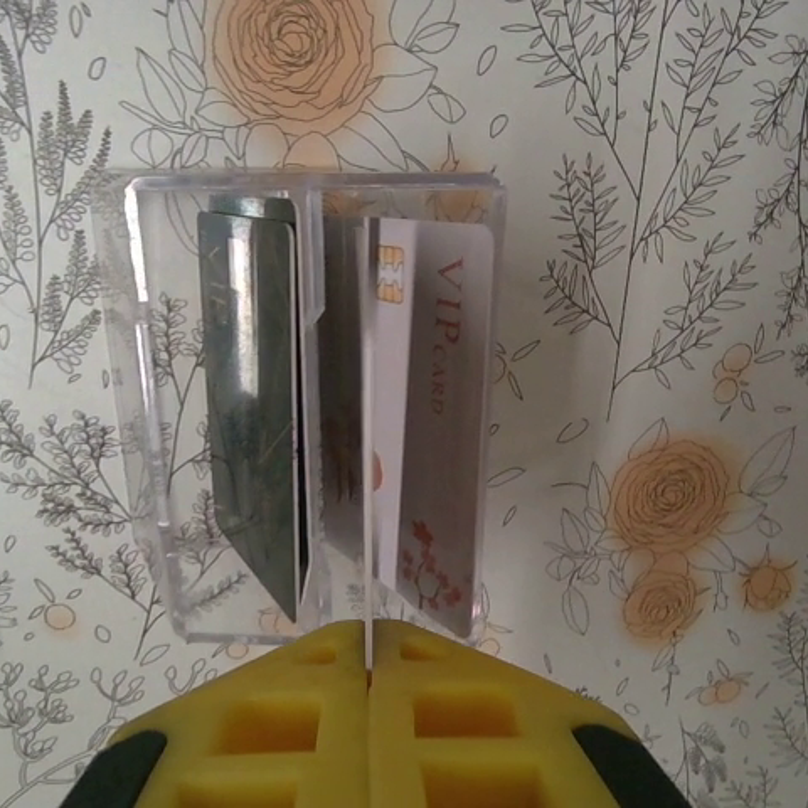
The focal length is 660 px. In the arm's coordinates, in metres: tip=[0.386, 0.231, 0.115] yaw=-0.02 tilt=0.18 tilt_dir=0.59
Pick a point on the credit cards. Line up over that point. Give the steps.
Credit cards: at (430, 421)
Spot straight below the gripper: (329, 504)
Offset right in the picture ~ 0.021 m
Offset up in the picture ~ 0.018 m
Picture right, in the arm's axes = (cos(yaw), sin(yaw)) = (cos(-0.02), sin(-0.02)) = (1.000, -0.020)
Picture up, in the arm's axes = (-sin(yaw), cos(yaw)) = (0.020, 1.000)
Move = offset right * picture right + offset up * picture up = 0.021 * (1.000, -0.020) + 0.018 * (0.020, 1.000) = (0.021, 0.018) m
Target = tip + move = (0.386, 0.231) + (0.021, 0.018) = (0.407, 0.249) m
Length of the move = sqrt(0.021**2 + 0.018**2) = 0.028 m
Lined up to begin with (within 0.02 m)? 0.028 >= 0.02, so no
